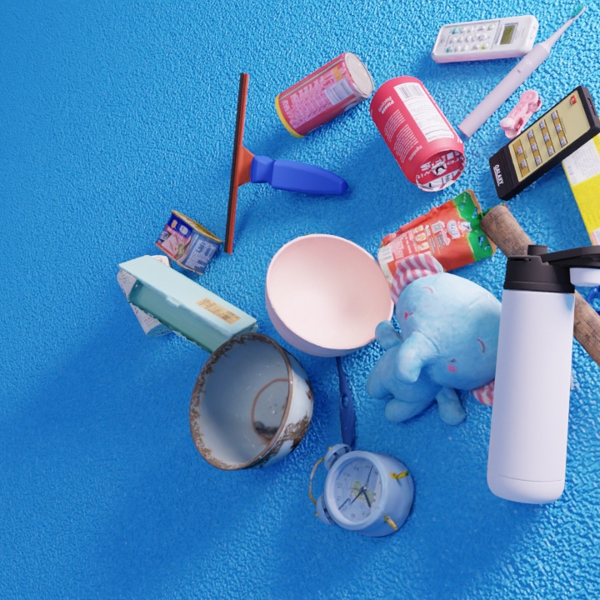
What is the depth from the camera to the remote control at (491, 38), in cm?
92.4
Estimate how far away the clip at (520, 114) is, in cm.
86.0
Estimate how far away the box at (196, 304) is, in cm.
100.0
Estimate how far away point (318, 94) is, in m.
1.002
